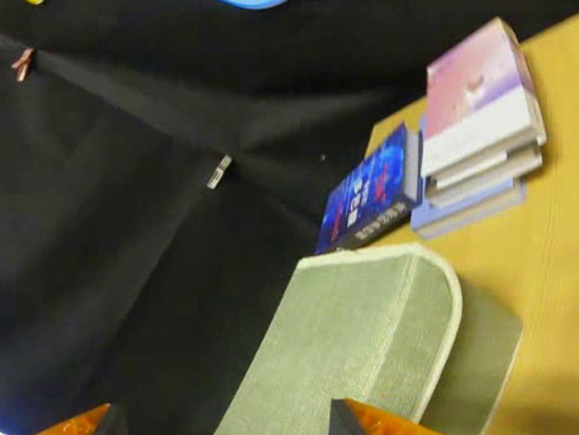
Can you estimate how far the spot at pixel (x=151, y=236) is from the spot at pixel (x=479, y=123)? Give it in cm.
83.8 centimeters
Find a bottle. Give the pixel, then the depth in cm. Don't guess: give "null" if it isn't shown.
null
What's the distance between the spot at pixel (x=546, y=233) and the green fabric storage box near (x=487, y=358)? Give it in cm. Don't guess: give "null" if it isn't shown.
17.6 centimeters
Find the dark blue book. Give the pixel, then the depth in cm. Don't guess: give "null" if it isn't shown.
(x=371, y=193), 64.4 centimeters
